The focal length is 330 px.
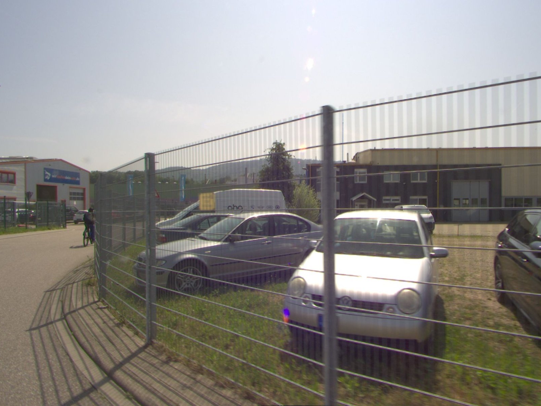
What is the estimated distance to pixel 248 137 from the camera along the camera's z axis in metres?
2.63

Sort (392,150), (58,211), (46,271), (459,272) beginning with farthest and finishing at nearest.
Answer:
(392,150) → (58,211) → (46,271) → (459,272)

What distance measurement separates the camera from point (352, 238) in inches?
78.2

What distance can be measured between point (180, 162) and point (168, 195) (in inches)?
13.8

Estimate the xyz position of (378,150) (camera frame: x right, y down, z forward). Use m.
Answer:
(12.75, -5.91, 38.29)

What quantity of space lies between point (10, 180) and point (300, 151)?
56.2 m

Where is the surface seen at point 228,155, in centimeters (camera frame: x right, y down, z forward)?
(-35, -39, 285)

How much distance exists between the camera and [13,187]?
47.0 m

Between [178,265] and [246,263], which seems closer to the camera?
[178,265]

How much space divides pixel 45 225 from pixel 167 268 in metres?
22.8

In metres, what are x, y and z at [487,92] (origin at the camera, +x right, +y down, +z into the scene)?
(1.08, -0.53, 1.60)

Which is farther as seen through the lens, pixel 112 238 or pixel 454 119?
pixel 112 238

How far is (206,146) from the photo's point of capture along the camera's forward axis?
3056 millimetres

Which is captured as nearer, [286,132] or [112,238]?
[286,132]

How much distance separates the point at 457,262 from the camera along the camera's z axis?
375 inches

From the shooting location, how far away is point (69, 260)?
10.8 metres

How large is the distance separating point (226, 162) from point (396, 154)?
3899 cm

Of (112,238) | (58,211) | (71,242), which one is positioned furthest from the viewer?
(58,211)

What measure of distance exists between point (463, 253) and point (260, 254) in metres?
8.94

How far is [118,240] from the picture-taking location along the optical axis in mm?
4836

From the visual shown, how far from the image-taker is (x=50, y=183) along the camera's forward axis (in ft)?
175

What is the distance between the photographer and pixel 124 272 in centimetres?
818

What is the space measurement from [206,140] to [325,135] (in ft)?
4.16
